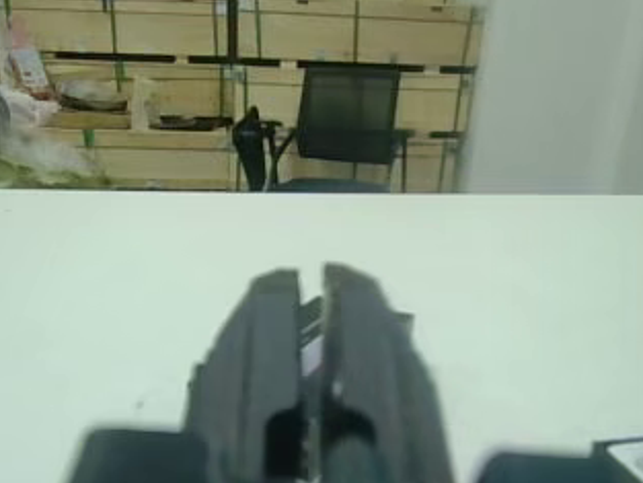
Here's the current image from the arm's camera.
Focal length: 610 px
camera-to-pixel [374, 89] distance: 239 cm
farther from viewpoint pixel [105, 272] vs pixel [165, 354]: pixel [105, 272]
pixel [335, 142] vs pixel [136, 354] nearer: pixel [136, 354]
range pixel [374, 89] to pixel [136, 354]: 221 cm
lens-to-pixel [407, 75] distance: 270 cm
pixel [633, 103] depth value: 265 cm
